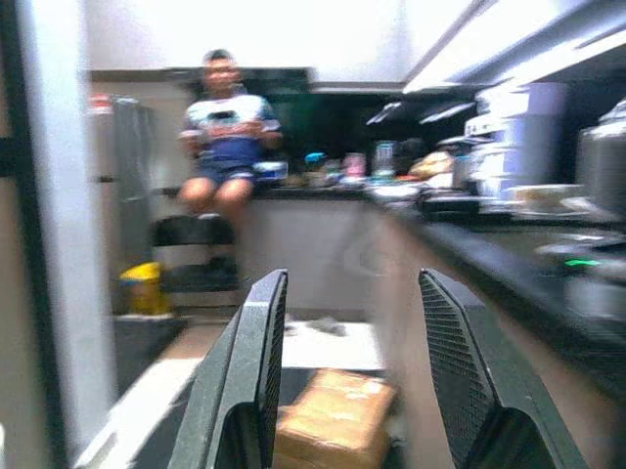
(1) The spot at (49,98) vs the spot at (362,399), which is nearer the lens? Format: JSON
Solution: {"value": "spot at (49,98)"}
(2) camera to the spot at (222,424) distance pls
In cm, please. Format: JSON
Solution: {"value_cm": 6.5}
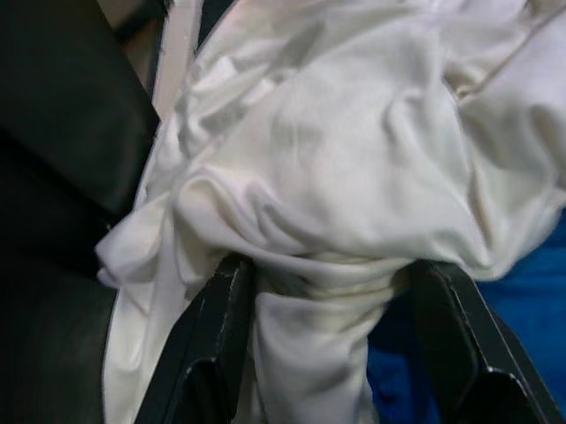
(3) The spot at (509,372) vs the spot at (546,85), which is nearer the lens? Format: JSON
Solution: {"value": "spot at (509,372)"}
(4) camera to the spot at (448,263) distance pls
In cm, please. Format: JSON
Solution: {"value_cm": 8.8}
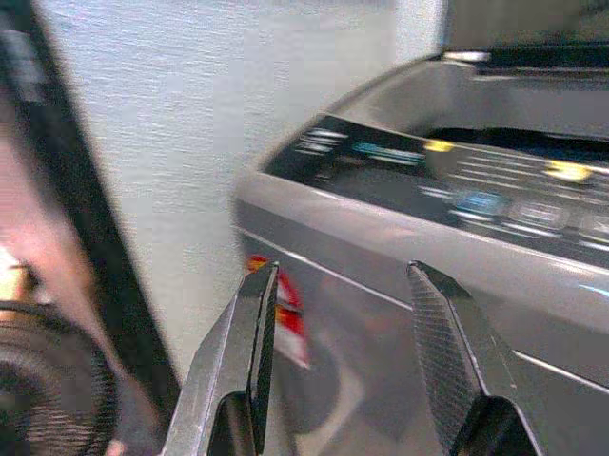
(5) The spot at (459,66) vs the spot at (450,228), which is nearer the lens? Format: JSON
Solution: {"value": "spot at (450,228)"}
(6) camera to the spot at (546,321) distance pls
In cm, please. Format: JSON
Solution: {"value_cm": 19.2}
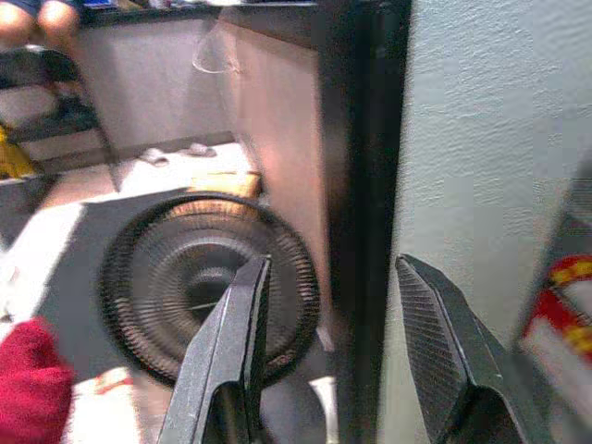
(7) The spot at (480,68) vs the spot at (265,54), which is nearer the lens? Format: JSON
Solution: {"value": "spot at (480,68)"}
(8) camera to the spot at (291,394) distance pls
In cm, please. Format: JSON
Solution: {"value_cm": 87.1}
